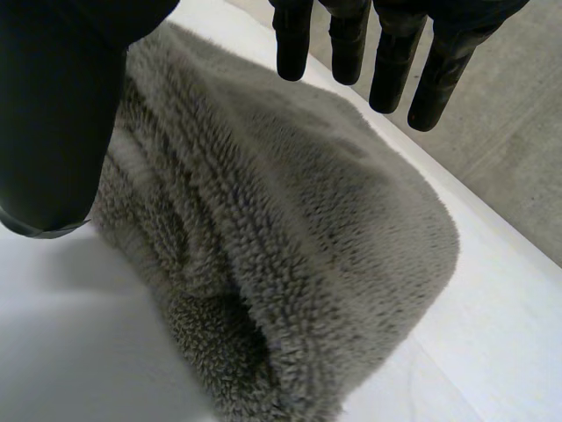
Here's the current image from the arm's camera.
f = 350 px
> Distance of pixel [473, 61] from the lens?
~64.1 centimetres
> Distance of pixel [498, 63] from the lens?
~61.6 centimetres
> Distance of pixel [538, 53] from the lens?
~57.7 centimetres
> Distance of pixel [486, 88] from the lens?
~63.0 centimetres
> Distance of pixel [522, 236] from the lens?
~59.4 centimetres
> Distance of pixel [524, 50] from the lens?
~59.0 centimetres
